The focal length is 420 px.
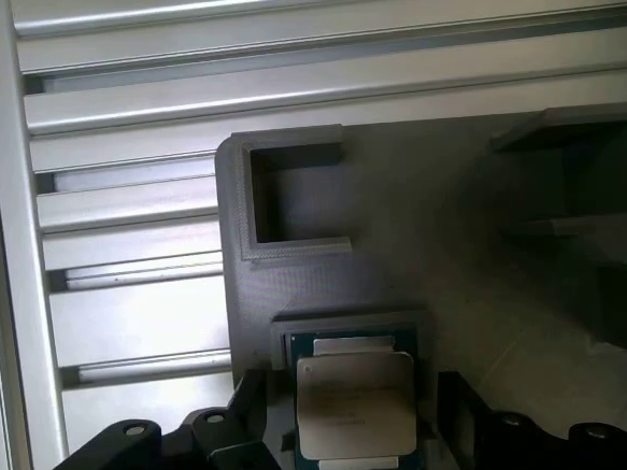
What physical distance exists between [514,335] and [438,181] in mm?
66

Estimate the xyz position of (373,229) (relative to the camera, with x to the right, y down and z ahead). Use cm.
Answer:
(2.3, -0.2, 16.1)

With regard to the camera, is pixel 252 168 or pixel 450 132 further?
pixel 450 132

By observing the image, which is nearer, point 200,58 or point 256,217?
point 256,217

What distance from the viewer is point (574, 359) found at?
0.159 meters

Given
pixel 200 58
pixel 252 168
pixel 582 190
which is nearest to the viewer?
pixel 252 168

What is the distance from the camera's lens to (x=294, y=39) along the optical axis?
0.168m

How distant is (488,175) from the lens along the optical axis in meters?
0.160

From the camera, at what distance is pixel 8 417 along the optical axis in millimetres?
167

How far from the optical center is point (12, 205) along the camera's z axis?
0.555ft

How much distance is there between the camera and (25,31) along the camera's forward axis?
170mm

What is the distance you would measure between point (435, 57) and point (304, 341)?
0.394 ft

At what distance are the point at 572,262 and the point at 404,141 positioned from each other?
7.9 cm

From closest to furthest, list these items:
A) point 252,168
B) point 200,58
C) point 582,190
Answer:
point 252,168 → point 582,190 → point 200,58

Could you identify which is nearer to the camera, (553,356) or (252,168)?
(252,168)

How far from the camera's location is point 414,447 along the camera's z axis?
145mm

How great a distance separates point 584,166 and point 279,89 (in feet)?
0.380

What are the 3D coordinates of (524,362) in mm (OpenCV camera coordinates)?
(81, 49, 159)

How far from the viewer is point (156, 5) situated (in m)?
0.169

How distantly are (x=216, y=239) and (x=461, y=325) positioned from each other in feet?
0.330

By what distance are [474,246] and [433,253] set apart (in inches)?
0.62

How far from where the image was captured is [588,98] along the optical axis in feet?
0.543

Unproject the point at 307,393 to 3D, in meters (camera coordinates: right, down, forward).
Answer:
(-0.002, 0.055, 0.145)
